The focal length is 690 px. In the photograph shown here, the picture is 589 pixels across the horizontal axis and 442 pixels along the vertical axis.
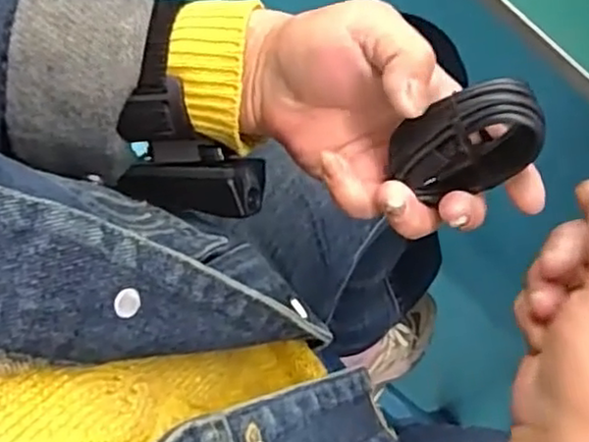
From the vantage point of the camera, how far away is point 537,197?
280 mm

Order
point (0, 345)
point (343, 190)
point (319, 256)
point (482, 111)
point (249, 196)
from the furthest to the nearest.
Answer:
1. point (319, 256)
2. point (249, 196)
3. point (343, 190)
4. point (482, 111)
5. point (0, 345)

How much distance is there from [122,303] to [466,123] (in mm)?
144

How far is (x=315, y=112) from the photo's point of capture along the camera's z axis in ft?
0.99

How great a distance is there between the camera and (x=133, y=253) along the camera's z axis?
0.672ft

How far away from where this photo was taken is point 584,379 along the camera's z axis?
0.733 ft

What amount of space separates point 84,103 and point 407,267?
0.46 m

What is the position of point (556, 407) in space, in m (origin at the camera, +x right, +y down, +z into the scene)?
(0.093, 0.066, 0.235)

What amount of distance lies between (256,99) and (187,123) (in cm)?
3.5

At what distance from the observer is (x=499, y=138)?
0.939ft

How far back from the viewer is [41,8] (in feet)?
1.01

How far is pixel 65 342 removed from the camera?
187 millimetres

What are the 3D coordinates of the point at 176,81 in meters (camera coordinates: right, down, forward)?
(-0.050, -0.061, 0.312)

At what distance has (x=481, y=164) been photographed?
0.29m

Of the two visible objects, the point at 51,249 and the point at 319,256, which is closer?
the point at 51,249

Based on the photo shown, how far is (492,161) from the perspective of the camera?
285 millimetres

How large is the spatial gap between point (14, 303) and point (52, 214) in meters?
0.03

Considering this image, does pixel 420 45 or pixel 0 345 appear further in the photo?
pixel 420 45

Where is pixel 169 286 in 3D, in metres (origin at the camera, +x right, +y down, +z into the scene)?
(-0.036, 0.019, 0.215)

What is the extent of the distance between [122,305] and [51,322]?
2.3cm

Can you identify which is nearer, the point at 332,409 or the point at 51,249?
the point at 51,249

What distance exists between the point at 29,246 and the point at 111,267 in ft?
0.08

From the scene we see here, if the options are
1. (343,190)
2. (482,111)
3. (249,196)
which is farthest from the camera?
(249,196)
